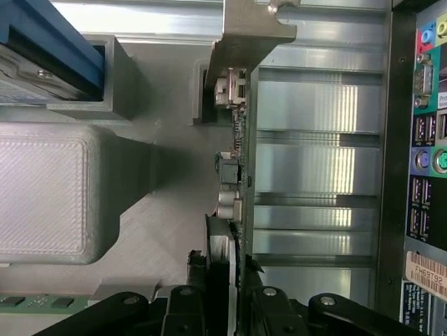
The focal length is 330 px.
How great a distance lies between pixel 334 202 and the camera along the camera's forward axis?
21.8 cm

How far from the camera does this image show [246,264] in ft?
0.451

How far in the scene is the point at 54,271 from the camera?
0.654ft

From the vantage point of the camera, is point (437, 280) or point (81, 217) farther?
point (437, 280)

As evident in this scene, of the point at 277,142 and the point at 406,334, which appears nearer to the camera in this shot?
the point at 406,334

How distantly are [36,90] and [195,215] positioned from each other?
113mm

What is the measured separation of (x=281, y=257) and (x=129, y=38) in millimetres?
172

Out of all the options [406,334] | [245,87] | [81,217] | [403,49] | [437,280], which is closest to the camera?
[81,217]

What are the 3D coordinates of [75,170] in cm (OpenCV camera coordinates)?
(-2.8, 0.1, 6.1)

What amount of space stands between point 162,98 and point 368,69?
0.133 m

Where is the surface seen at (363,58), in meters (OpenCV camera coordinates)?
(0.090, -0.071, 0.215)

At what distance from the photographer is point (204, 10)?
207 mm

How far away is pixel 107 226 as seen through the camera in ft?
0.222

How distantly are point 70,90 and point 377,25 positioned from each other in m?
0.191

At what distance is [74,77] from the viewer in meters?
0.131

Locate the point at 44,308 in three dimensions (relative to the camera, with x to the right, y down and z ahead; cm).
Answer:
(-10.3, 8.0, 18.2)

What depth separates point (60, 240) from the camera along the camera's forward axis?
0.062m

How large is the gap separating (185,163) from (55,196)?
143mm

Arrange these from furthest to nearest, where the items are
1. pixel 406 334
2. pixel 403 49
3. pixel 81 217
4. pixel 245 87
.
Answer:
pixel 403 49 → pixel 245 87 → pixel 406 334 → pixel 81 217

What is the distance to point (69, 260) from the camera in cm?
6.3

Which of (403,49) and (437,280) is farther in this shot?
(403,49)

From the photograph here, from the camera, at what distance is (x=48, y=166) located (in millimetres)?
61

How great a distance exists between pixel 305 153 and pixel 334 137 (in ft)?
0.069
